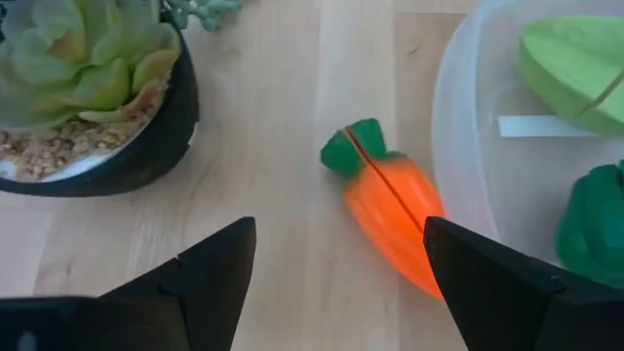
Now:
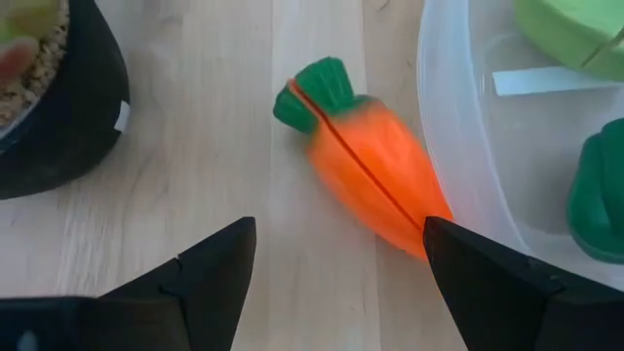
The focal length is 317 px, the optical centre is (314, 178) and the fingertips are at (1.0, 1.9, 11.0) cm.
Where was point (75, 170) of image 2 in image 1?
[153, 176]
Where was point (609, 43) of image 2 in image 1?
[592, 103]
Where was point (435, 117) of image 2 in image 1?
[447, 151]
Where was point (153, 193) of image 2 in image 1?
[210, 199]
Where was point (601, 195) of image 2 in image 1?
[583, 230]
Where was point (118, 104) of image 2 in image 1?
[193, 126]
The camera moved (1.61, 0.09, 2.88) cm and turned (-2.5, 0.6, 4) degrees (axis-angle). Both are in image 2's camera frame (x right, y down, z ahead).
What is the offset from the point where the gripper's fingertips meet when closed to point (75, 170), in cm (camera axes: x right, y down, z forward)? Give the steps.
Same point in image 1: (153, 176)
Lens distortion: small
Without the rotation = (153, 176) rotated by (2.5, -0.6, -4) degrees = (148, 174)
Parallax in x = 148 − 75 = 73 px
Pixels from centre = 148 − 314 = -166 px
Depth = (focal length × move right − pixels from centre × move ahead) ÷ parallax = (317 × 1.61 − (-166) × 2.88) ÷ 73 = (510.37 − (-478.08)) ÷ 73 = 988.45 ÷ 73 = 13.5 cm
Right of the camera = (x − centre x) × depth ÷ focal length = (75 − 314) × 13.5 ÷ 317 = -10.2 cm
Down from the camera = (y − centre y) × depth ÷ focal length = (170 − 178) × 13.5 ÷ 317 = -0.3 cm
Offset = (right, down, depth) − fingertips = (-10.2, -0.3, 13.5) − (1.0, 1.9, 11.0) = (-11.2, -2.2, 2.5) cm
Is that point where the fingertips would close? no
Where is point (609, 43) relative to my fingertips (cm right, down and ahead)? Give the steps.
Same point in image 1: (592, 103)
Lens distortion: small
Without the rotation = (592, 103) rotated by (2.5, -0.6, -4) degrees = (583, 70)
Parallax in y = 70 − 43 = 27 px
Pixels from centre = 70 − 178 = -108 px
Depth = (focal length × move down − pixels from centre × move ahead) ÷ parallax = (317 × 0.09 − (-108) × 2.88) ÷ 27 = (28.53 − (-311.04)) ÷ 27 = 339.57 ÷ 27 = 12.6 cm
Right of the camera ≈ 11.9 cm
Down from the camera ≈ -5.4 cm
Offset = (right, down, depth) − fingertips = (11.9, -5.4, 12.6) − (1.0, 1.9, 11.0) = (10.9, -7.3, 1.6) cm
Is that point where the fingertips would close? no
